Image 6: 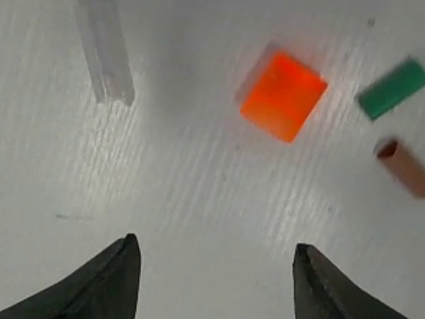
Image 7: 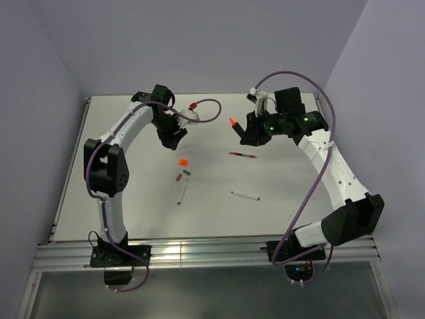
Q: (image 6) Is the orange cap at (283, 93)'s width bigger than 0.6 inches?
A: yes
